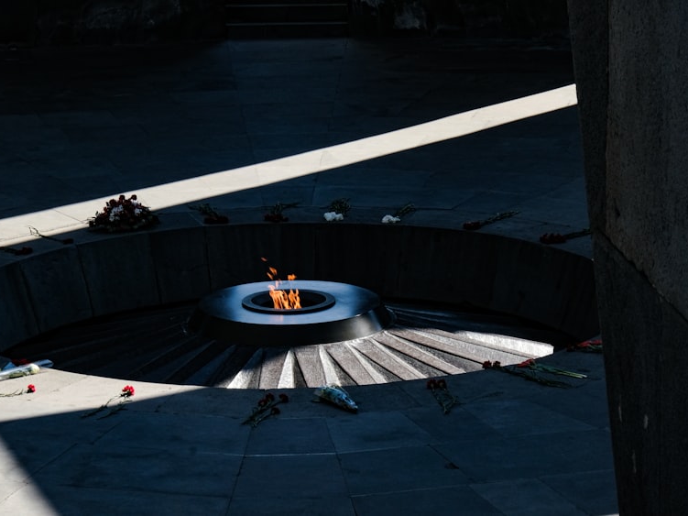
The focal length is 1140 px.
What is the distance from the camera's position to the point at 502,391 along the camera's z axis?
26.6 ft

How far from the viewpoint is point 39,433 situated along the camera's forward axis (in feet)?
23.8

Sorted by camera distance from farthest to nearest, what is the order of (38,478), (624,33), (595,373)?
(595,373), (38,478), (624,33)

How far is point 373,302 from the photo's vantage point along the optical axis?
11.2 m

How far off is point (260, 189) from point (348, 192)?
1.12m

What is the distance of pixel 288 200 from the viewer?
13922mm

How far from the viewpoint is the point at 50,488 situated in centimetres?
629

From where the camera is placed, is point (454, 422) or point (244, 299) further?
point (244, 299)

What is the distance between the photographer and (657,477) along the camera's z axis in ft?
13.0

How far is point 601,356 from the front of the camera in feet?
29.4

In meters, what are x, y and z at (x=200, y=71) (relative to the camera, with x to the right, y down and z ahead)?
(-2.42, -3.14, 19.13)

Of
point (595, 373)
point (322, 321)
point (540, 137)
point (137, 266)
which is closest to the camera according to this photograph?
point (595, 373)

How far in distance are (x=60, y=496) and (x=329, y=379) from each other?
3.79 m

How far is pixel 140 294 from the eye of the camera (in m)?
12.8

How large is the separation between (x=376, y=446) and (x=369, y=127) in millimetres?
10230

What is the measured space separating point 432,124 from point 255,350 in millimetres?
7330

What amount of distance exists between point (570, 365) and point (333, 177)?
6.68 metres

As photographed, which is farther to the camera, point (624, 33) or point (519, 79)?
point (519, 79)

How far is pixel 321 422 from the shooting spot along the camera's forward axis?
7.43m

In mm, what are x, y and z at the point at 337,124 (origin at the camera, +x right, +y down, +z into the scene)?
(-96, -1988, 16930)

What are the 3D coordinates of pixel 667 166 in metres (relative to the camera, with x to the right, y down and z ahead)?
(0.96, -0.27, 3.42)

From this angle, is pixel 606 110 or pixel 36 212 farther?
pixel 36 212

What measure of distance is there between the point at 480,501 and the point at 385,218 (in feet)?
22.7
